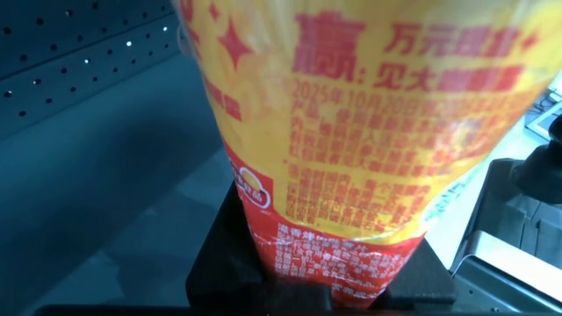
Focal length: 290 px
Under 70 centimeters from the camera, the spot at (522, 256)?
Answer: Yes
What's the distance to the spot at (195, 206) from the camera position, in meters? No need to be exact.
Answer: 0.26 meters
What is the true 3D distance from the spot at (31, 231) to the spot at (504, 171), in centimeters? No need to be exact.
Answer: 68 centimeters
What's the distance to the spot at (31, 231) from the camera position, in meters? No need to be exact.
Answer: 0.21 meters
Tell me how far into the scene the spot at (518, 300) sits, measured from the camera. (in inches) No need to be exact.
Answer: 16 inches
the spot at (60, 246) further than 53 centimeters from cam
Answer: No
